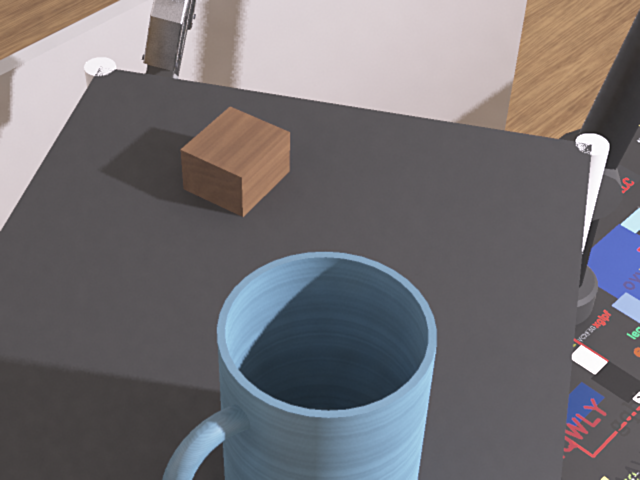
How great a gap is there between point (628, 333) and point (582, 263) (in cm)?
9.2

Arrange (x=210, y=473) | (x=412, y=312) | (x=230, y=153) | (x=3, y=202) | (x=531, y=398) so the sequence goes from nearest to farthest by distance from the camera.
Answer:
(x=412, y=312), (x=210, y=473), (x=531, y=398), (x=230, y=153), (x=3, y=202)

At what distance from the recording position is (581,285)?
3.722ft

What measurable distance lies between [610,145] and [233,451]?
0.632 m

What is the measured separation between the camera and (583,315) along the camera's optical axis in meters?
1.136

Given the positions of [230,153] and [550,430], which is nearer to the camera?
[550,430]

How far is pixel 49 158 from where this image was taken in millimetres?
653

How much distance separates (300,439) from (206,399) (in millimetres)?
126

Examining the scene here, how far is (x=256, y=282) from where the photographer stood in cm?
45.8

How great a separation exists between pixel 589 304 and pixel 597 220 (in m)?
0.098

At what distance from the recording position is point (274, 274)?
1.518ft

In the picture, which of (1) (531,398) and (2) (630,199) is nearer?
(1) (531,398)

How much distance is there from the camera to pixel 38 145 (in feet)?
4.026

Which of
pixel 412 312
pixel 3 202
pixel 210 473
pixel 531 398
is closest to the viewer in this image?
pixel 412 312

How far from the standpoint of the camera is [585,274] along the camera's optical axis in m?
1.145

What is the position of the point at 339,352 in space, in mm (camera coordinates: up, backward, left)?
(-48, -504, -8)

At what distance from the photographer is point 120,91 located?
0.698 m

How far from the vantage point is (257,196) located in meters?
0.629

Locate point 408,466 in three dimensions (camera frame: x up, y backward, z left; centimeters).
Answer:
(-8.7, -45.8, -3.4)

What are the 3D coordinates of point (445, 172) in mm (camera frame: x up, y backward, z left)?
(37, -653, -69)

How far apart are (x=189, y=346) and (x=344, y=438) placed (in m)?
0.159

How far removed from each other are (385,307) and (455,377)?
9.4 cm

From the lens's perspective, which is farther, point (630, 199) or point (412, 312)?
point (630, 199)
